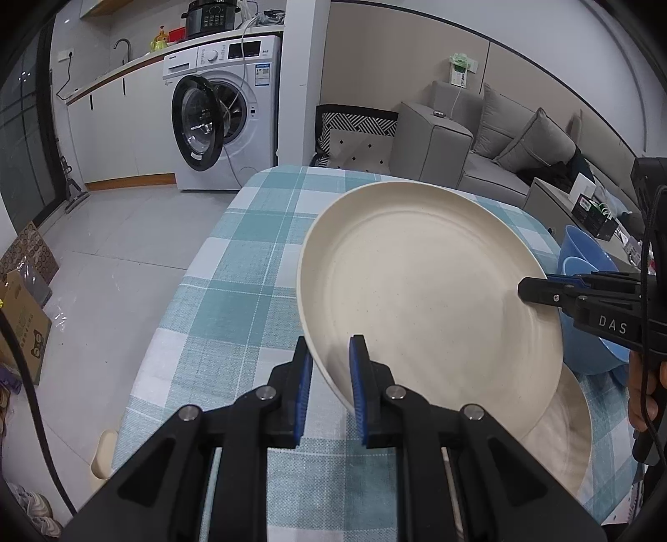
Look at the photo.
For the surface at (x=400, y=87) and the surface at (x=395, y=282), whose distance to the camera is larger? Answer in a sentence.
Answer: Checking the surface at (x=400, y=87) against the surface at (x=395, y=282), the farther from the camera turns out to be the surface at (x=400, y=87).
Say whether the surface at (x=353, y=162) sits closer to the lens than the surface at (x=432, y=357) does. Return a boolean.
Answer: False
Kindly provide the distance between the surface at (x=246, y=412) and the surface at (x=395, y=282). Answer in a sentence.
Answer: The estimated distance from the surface at (x=395, y=282) to the surface at (x=246, y=412) is 4.8 inches.
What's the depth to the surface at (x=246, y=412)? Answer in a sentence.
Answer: The camera is separated from the surface at (x=246, y=412) by 2.6 inches.
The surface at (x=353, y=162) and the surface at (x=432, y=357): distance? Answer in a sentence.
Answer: distance from the surface at (x=353, y=162) to the surface at (x=432, y=357) is roughly 68.6 inches
